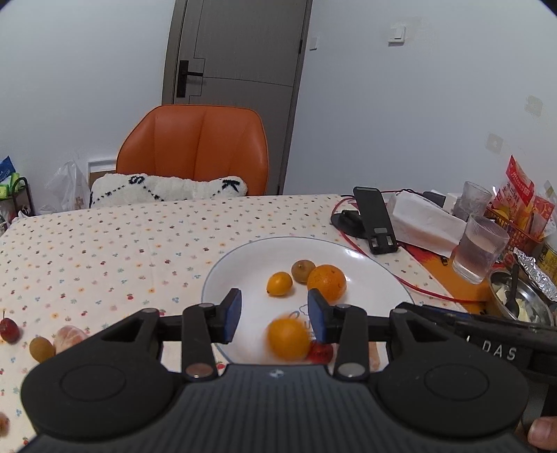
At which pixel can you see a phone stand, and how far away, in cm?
(375,219), 40.2 cm

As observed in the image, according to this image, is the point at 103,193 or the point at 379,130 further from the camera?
the point at 379,130

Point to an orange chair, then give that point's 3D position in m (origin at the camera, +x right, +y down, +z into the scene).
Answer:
(195, 150), at (-0.250, -0.255, 0.740)

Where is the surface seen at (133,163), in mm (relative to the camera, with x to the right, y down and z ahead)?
(-428, -209, 673)

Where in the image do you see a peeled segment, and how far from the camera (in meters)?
(70, 337), 0.157 meters

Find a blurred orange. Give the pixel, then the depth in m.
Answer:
[288, 339], 0.190 m

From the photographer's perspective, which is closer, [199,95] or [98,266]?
[98,266]

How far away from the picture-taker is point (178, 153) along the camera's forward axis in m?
0.73

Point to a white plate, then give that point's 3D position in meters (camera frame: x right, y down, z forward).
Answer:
(251, 268), at (-0.028, 0.038, 0.278)

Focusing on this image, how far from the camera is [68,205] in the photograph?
43.93 inches

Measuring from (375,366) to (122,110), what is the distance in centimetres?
167.6

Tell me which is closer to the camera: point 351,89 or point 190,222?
point 190,222

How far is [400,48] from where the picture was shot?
793 millimetres

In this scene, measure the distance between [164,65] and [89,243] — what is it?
4.590ft

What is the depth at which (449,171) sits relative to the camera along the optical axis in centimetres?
73.9

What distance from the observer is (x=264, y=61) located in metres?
1.40

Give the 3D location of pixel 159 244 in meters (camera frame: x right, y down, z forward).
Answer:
(-0.160, 0.015, 0.328)

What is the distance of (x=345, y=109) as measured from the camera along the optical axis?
3.922ft

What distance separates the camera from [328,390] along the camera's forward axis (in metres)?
0.05

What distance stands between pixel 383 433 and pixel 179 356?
7.80 inches

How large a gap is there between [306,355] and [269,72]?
1.70 meters

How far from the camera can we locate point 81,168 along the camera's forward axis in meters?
1.26

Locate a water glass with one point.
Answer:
[479, 248]
